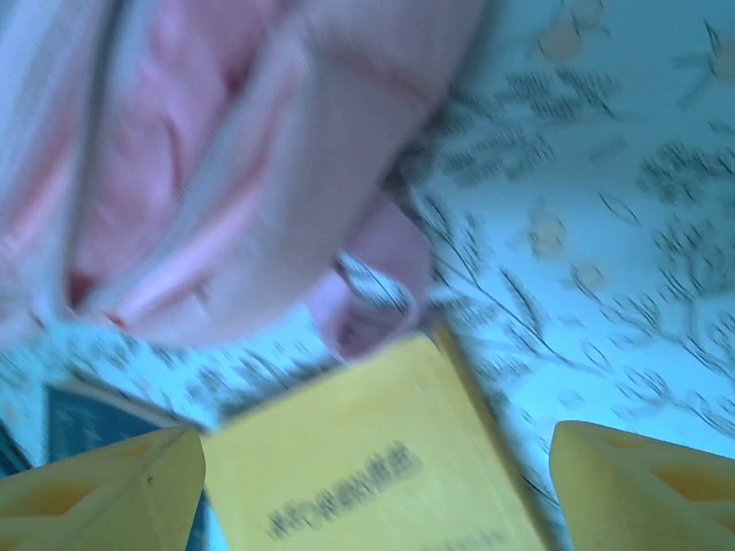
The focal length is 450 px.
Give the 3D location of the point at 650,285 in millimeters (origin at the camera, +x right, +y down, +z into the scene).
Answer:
(85, 3, 135)

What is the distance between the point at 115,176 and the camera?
13.8cm

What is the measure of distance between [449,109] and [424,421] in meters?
0.112

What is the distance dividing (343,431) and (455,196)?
9.9 centimetres

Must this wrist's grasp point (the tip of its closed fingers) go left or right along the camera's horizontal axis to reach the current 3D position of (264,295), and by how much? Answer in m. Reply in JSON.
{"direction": "left", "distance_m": 0.034}

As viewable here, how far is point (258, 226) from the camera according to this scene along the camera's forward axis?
0.415 ft

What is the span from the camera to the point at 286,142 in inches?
4.66

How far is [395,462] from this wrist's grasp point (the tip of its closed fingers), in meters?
0.080

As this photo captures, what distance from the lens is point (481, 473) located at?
15.0cm

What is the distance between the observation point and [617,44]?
13.5cm

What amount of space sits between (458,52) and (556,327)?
9.6cm

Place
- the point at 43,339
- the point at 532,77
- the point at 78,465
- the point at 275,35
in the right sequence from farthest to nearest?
the point at 43,339 > the point at 532,77 > the point at 275,35 > the point at 78,465

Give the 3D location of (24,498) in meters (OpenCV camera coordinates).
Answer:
(-0.052, 0.033, 0.066)

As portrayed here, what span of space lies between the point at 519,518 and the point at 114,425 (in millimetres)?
231

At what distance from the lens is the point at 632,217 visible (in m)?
0.136

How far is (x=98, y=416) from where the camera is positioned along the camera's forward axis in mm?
267

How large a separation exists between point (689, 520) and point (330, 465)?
0.143m

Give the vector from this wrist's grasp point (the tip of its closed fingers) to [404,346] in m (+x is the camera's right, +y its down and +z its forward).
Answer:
(0.011, -0.010, 0.068)

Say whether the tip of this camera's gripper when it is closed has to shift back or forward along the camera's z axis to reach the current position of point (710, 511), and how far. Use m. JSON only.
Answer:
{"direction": "back", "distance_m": 0.035}

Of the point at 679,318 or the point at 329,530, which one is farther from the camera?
the point at 329,530

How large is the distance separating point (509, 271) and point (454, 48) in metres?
0.075

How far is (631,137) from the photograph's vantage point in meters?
0.135

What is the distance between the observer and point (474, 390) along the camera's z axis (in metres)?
0.159

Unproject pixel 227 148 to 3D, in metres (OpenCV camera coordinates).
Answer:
(-0.041, -0.036, 0.127)

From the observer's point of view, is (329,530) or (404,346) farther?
(329,530)

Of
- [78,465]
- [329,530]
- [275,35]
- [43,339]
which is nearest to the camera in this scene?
[78,465]

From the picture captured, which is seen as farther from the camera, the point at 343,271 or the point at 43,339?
the point at 43,339
